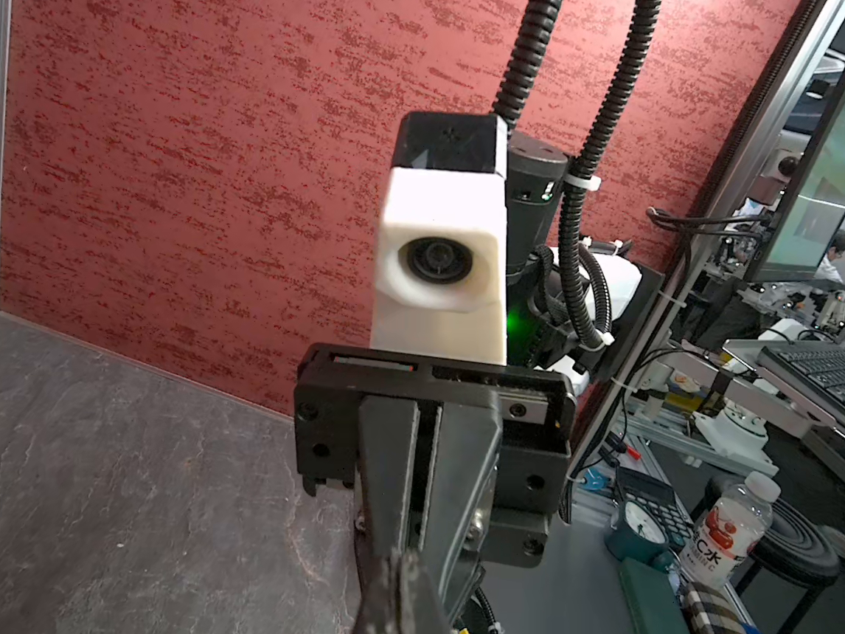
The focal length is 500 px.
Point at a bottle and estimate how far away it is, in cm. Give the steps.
Position in the image: (736, 519)
Edge pixels: (692, 580), (768, 477)
Span in the image = sqrt((768 - 692)^2 + (580 - 477)^2) = 128 px
Actual span ≈ 18.0 cm
Depth = focal length * actual span / span in the image = 500 * 18.0 / 128 = 70.3 cm
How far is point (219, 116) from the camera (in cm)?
71.2
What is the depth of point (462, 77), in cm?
67.3
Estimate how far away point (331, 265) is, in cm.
77.5
